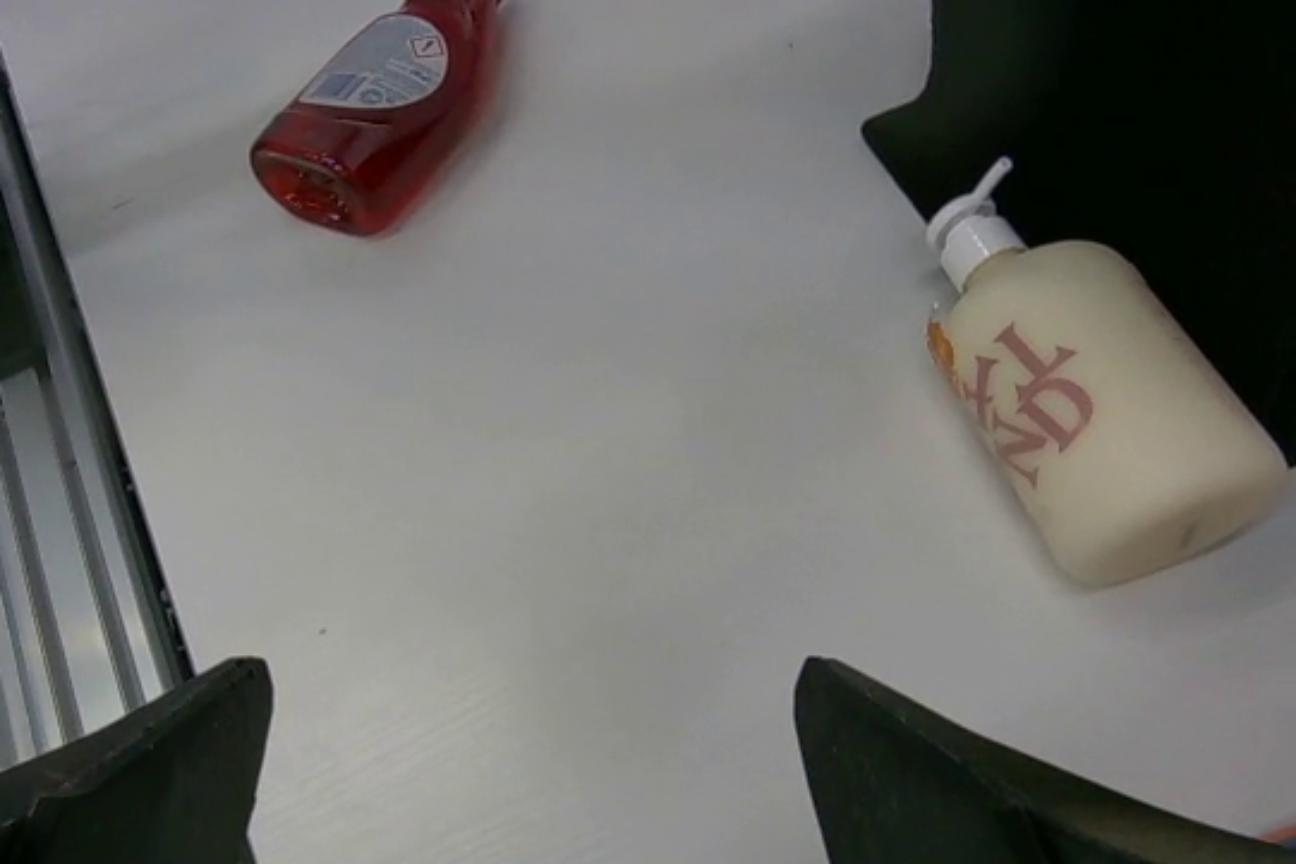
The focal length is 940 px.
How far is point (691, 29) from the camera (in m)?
0.543
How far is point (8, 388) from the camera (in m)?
0.505
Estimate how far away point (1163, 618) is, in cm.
35.1
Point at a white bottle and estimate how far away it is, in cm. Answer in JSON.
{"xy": [1139, 465], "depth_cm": 30.5}
